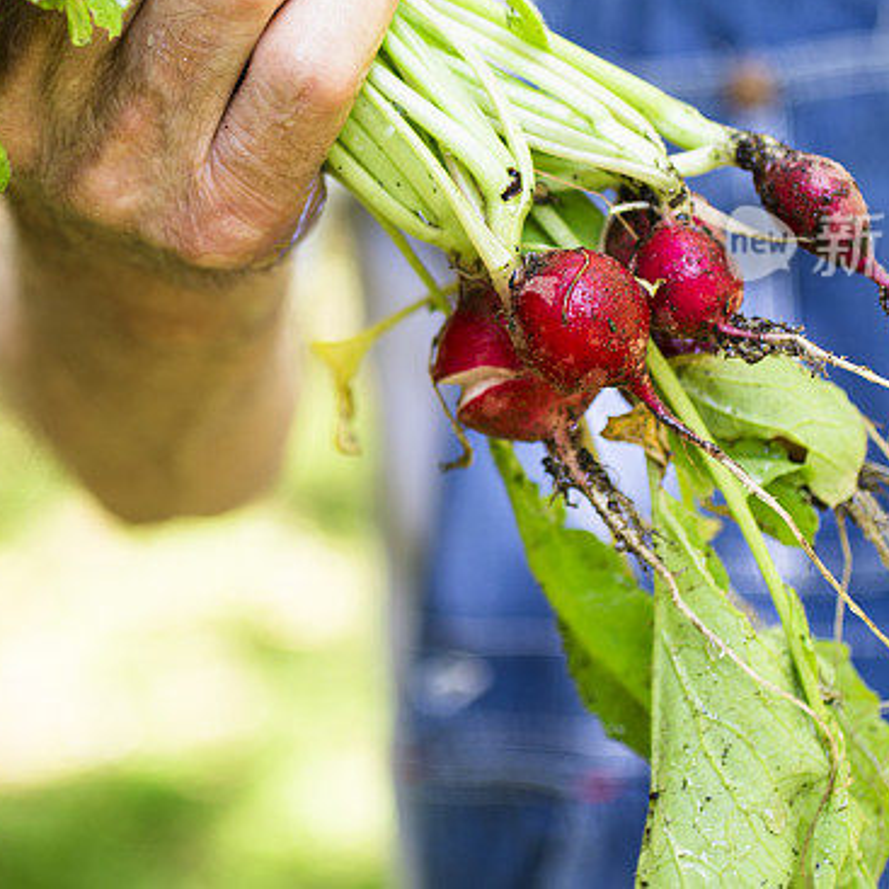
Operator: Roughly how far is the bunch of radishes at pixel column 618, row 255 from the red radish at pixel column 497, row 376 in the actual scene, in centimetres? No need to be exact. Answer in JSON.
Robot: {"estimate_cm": 3}
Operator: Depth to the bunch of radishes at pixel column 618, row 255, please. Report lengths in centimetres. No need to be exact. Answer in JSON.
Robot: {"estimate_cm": 43}
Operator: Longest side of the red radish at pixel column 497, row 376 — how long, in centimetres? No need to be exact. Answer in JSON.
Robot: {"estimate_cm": 3}
